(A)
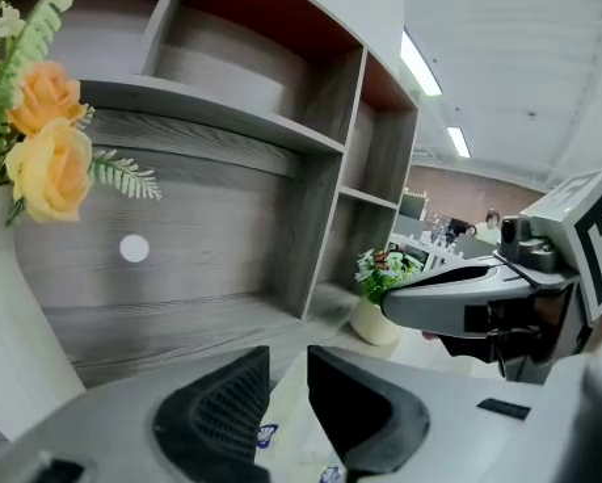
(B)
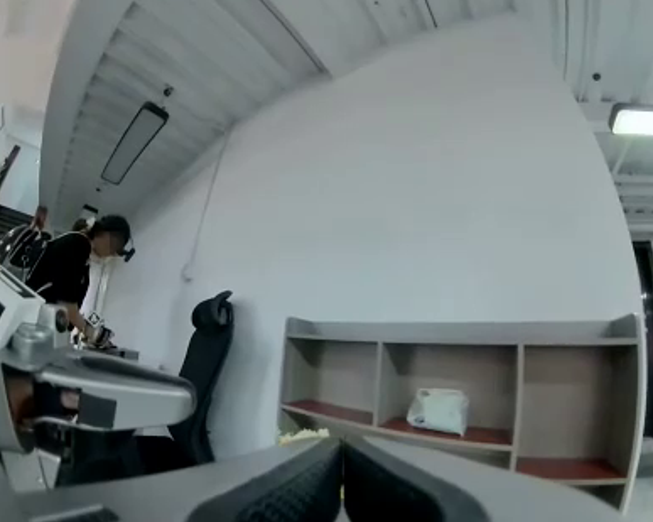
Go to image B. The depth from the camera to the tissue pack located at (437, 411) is 18.1 inches.
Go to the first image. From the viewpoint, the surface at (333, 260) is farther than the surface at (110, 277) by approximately 13.7 inches.
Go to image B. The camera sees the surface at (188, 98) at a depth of 68.2 inches.
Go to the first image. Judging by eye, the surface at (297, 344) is 12.7 inches from the camera.
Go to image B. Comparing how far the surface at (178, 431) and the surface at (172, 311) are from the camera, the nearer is the surface at (178, 431).
